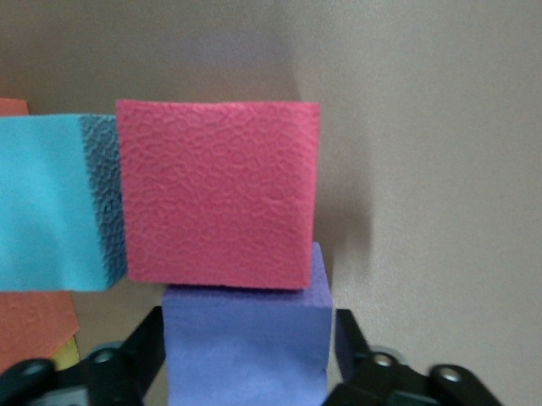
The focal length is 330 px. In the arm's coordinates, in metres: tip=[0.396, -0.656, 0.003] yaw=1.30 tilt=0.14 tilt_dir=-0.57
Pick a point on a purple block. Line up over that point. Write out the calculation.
Purple block: pixel (246, 338)
Where the gripper would land: (253, 330)
Gap right in the image ≈ 0.002 m
Gap up in the image ≈ 0.026 m, ignoring height (the point only appears below the landing spot because of the viewpoint)
Image right, in the arm's axes = (cos(yaw), sin(yaw)) = (cos(1.30), sin(1.30)) = (0.267, 0.964)
Image up, in the arm's axes = (-sin(yaw), cos(yaw)) = (-0.964, 0.267)
Move = gap right · image right + gap up · image up = 0.002 · (0.267, 0.964) + 0.026 · (-0.964, 0.267) = (-0.025, 0.009) m
Goal = tip + move = (0.396, -0.656) + (-0.025, 0.009) = (0.371, -0.647) m
Length of the move = √((-0.025)² + 0.009²) = 0.027 m
Lined up before the move (within 0.02 m)? 0.027 ≥ 0.02, so no
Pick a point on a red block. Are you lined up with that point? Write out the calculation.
Red block: pixel (216, 194)
Where the gripper would land: (253, 330)
Gap right in the image ≈ -0.003 m
Gap up in the image ≈ 0.079 m
Image right, in the arm's axes = (cos(yaw), sin(yaw)) = (cos(1.30), sin(1.30)) = (0.267, 0.964)
Image up, in the arm's axes = (-sin(yaw), cos(yaw)) = (-0.964, 0.267)
Move = gap right · image right + gap up · image up = -0.003 · (0.267, 0.964) + 0.079 · (-0.964, 0.267) = (-0.077, 0.018) m
Goal = tip + move = (0.396, -0.656) + (-0.077, 0.018) = (0.319, -0.638) m
Length of the move = √((-0.077)² + 0.018²) = 0.079 m
Lined up (within 0.02 m)? 0.079 ≥ 0.02, so no
